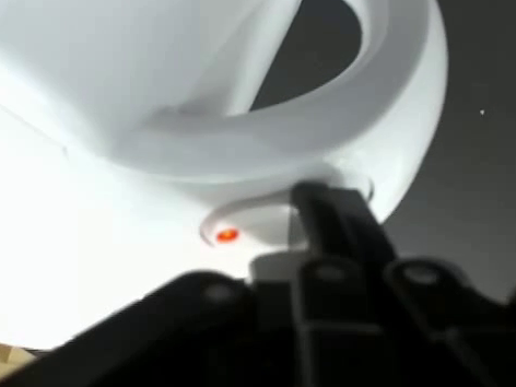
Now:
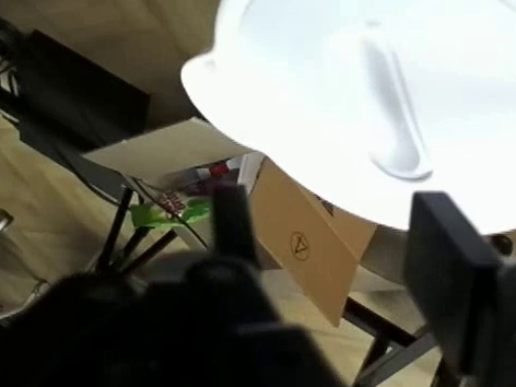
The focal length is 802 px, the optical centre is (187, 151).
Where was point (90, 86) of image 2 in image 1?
out of view
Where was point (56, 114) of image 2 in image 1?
out of view
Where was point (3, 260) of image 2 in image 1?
out of view
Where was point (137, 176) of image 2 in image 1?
out of view
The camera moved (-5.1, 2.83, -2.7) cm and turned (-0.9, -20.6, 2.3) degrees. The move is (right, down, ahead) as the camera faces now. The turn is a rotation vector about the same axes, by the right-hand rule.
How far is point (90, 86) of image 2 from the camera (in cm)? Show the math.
In image 1: out of view, so can't triangulate
Depth by eye ≈ 202.7 cm
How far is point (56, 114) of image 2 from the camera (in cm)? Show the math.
In image 1: out of view, so can't triangulate
Depth by eye ≈ 210.3 cm
